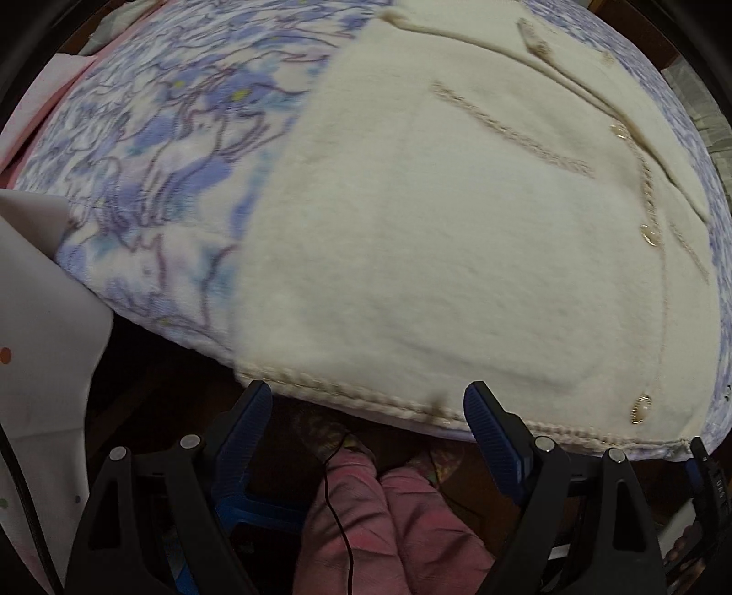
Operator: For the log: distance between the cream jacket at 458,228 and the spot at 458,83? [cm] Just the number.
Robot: 12.6
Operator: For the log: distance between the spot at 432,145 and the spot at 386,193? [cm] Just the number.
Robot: 4.4
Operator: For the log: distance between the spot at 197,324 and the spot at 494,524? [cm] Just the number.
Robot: 97.0
